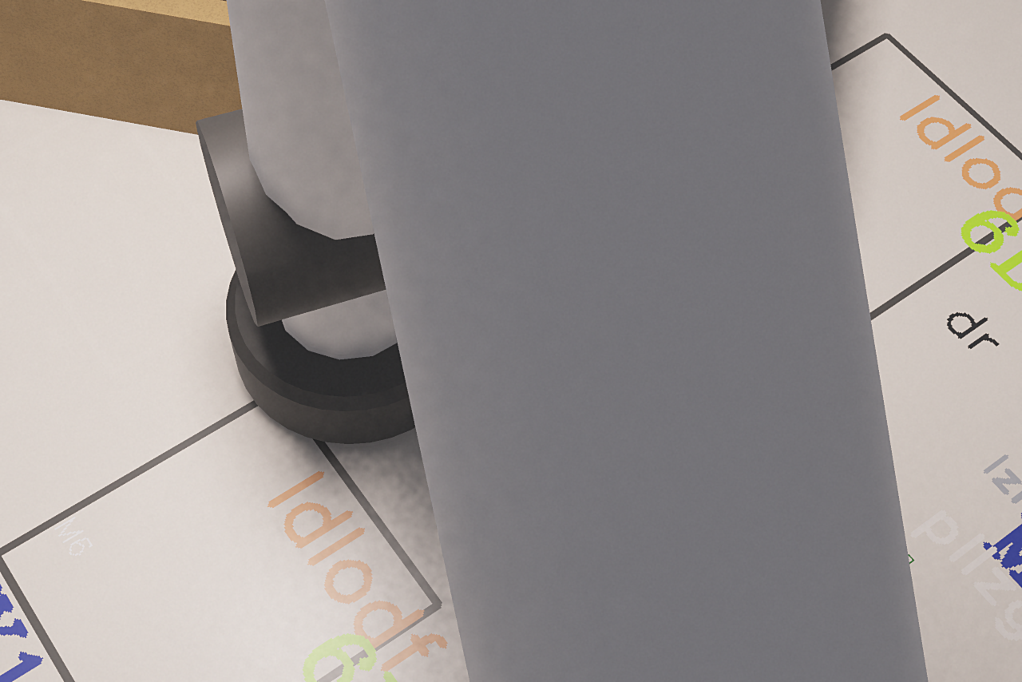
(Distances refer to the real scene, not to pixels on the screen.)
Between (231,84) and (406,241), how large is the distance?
0.467m

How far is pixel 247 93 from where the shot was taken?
410mm

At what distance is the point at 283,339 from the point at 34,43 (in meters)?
0.179

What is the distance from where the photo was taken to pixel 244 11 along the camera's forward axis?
14.23 inches

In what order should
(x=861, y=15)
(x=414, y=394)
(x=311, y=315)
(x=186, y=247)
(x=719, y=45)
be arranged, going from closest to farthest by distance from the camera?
1. (x=719, y=45)
2. (x=414, y=394)
3. (x=311, y=315)
4. (x=186, y=247)
5. (x=861, y=15)

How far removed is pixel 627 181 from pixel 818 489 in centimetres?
4.0

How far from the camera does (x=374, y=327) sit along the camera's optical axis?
0.529 metres

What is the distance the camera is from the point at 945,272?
2.018 ft

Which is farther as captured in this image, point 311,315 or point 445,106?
point 311,315

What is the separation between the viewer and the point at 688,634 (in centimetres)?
15.3

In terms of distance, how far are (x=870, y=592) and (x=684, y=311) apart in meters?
0.040

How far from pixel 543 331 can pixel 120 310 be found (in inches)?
18.54

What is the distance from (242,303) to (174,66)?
0.381 ft

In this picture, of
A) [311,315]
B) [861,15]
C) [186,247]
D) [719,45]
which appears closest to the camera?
[719,45]

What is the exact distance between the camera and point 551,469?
153 mm

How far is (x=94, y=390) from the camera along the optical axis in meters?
0.572

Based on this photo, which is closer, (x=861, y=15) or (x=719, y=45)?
(x=719, y=45)

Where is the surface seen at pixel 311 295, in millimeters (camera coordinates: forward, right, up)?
(480, -66, 15)

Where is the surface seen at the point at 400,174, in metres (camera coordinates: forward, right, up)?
(0.156, -0.012, 0.018)

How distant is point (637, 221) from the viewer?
146 millimetres

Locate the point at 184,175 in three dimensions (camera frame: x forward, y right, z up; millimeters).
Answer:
(627, -141, 72)

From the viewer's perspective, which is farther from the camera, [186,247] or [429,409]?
[186,247]

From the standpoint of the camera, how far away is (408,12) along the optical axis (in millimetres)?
149
